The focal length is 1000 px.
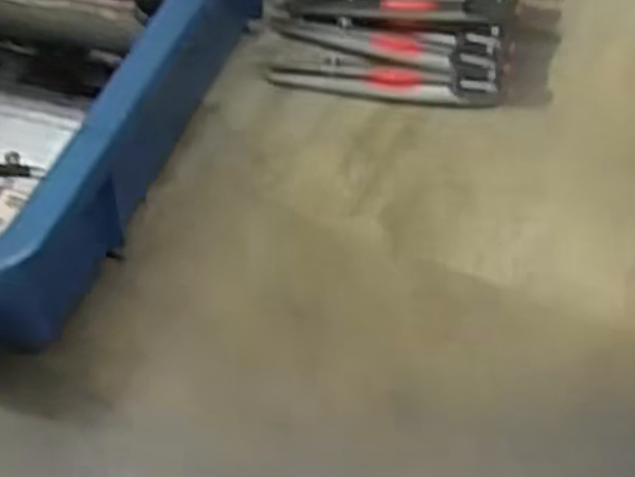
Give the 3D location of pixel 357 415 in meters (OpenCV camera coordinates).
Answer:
(0.014, 0.062, 0.355)

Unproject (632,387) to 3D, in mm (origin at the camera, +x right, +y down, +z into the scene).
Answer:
(110, 52, 361)

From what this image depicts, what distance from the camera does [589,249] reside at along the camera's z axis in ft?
1.316

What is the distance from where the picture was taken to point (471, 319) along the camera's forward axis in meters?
0.383

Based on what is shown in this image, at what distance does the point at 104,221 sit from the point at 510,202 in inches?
6.58

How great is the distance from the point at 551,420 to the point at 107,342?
0.164 m

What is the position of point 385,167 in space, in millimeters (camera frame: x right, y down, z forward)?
(29, -31, 432)

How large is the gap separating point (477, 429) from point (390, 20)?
0.699 feet

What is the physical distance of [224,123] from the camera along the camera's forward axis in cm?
44.9

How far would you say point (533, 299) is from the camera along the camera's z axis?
38.9cm

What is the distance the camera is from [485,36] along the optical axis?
467mm

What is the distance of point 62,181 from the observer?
0.327 meters

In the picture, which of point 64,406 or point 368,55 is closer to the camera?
point 64,406

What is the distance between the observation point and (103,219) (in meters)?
0.361

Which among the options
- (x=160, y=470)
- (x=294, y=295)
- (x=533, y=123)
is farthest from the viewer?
(x=533, y=123)

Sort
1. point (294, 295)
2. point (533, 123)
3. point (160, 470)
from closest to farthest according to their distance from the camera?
point (160, 470) → point (294, 295) → point (533, 123)

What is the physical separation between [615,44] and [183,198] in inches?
8.46

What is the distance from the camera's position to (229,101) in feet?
1.501

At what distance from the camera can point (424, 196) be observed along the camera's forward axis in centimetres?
42.2

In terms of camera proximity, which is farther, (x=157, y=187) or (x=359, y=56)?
(x=359, y=56)

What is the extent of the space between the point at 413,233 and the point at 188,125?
0.117 metres

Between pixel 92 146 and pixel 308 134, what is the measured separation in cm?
12.9
